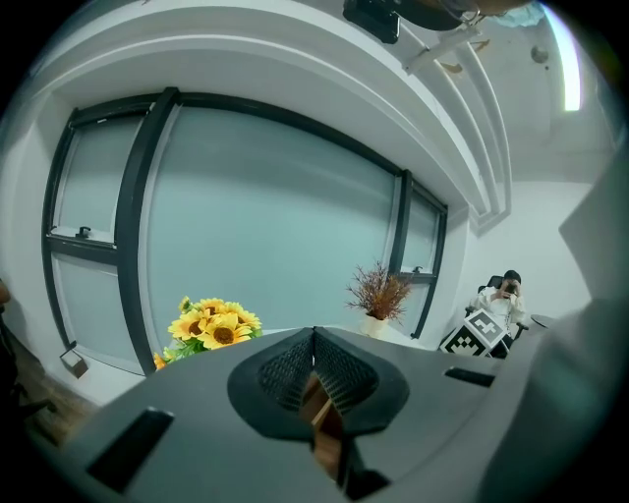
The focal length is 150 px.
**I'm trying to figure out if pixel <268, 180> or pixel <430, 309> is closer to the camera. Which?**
pixel <268, 180>

